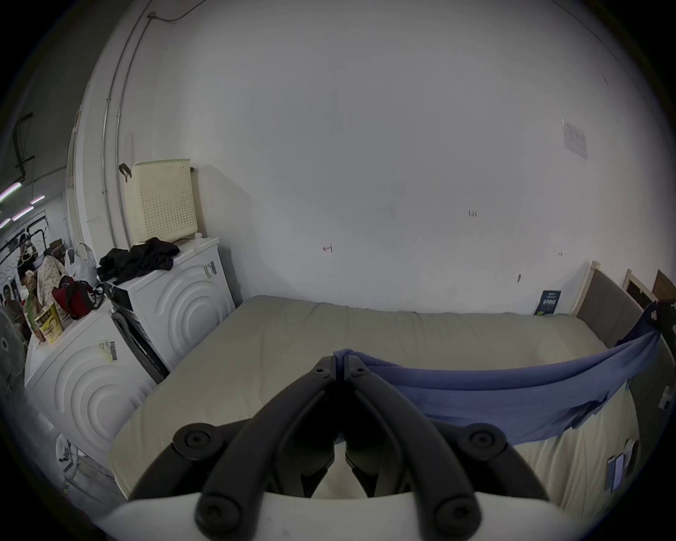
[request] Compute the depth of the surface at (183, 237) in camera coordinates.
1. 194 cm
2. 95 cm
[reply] 2.
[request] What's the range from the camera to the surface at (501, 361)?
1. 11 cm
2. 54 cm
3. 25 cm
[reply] 2.
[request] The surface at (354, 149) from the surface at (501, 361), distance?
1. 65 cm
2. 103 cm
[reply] 2.
